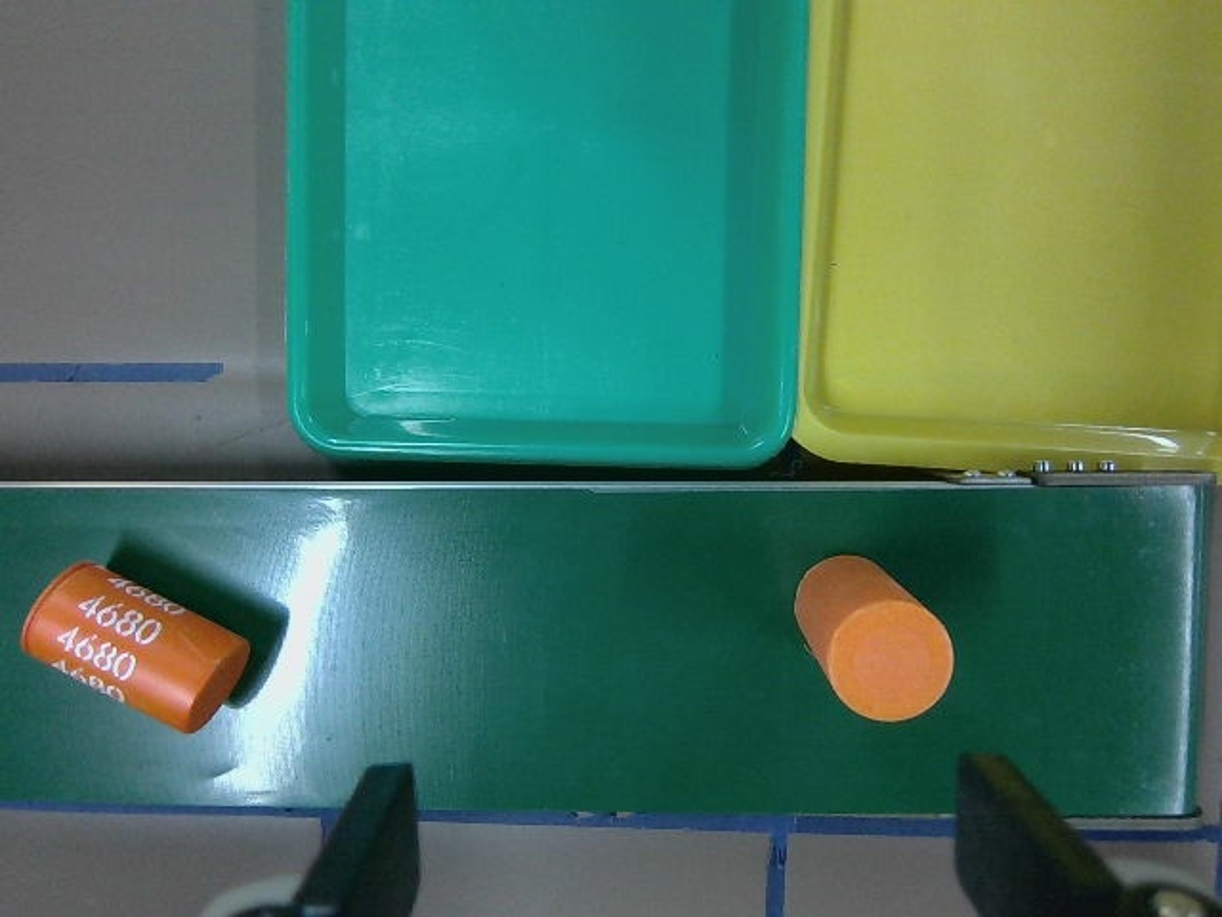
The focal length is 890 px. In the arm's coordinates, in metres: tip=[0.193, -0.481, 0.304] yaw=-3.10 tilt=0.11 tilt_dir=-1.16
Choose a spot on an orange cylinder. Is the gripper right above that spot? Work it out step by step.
Orange cylinder: pixel (100, 629)
Where the gripper would land: (665, 582)
Error right in the picture ≈ -0.244 m
Error up in the picture ≈ -0.012 m
Picture right, in the arm's axes = (cos(yaw), sin(yaw)) = (cos(-3.10), sin(-3.10)) = (-0.999, -0.042)
Picture up, in the arm's axes = (-sin(yaw), cos(yaw)) = (0.042, -0.999)
Move = error right × picture right + error up × picture up = -0.244 × (-0.999, -0.042) + (-0.012) × (0.042, -0.999) = (0.243, 0.022) m
New position = tip + move = (0.193, -0.481) + (0.243, 0.022) = (0.436, -0.459) m
Length of the move = √(0.243² + 0.022²) = 0.244 m
Lined up (within 0.02 m)? 0.244 ≥ 0.02, so no
